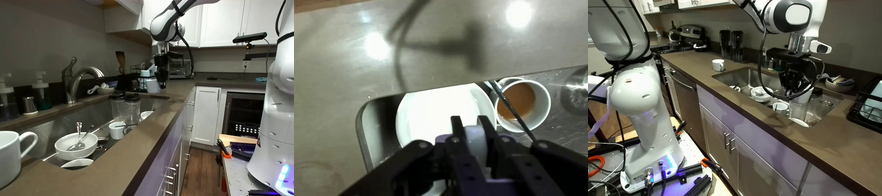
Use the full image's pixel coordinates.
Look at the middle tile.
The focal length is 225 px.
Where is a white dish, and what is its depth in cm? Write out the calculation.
Position in the image: (440, 113)
Edge pixels: (395, 122), (493, 107)
Size in the image = sqrt((493 - 395)^2 + (122 - 107)^2) = 99 px
Real size: about 15.7 cm
Distance = focal length * real size / size in the image = 225 * 15.7 / 99 = 35.7 cm
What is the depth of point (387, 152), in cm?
37.8
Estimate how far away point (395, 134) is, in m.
0.384
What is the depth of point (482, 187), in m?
0.082
